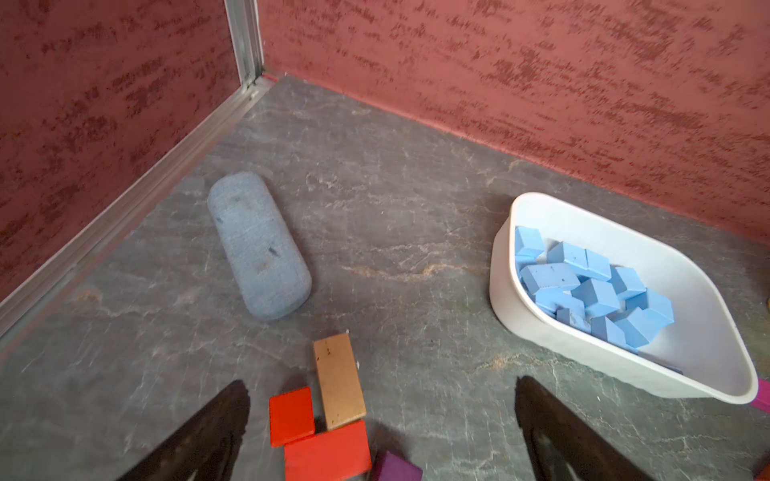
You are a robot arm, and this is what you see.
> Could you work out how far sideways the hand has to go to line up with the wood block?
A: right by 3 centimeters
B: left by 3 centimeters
B
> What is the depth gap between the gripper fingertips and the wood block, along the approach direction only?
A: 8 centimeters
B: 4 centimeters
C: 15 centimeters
A
